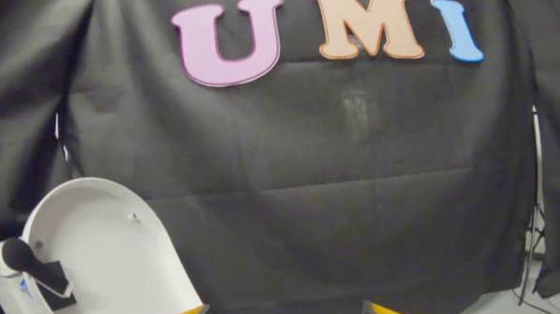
- From this vantage point, how far off is the spot at pixel x=510, y=173 in millimetres? Digits only.
= 864
- Distance from camera to the spot at pixel x=402, y=206: does it exceed 500 millimeters? True or false?
= True
- the depth at the spot at pixel x=168, y=57 in millimetres? Digits only.
= 792
- Give me the range from the camera to the spot at pixel x=322, y=115. In millimetres, please. Digits only.
= 807
- The spot at pixel x=125, y=102 — depth in millimetres? Digits only.
= 775
- In this picture, how far from the camera is the spot at pixel x=289, y=62 in millimetres? Digits only.
= 804
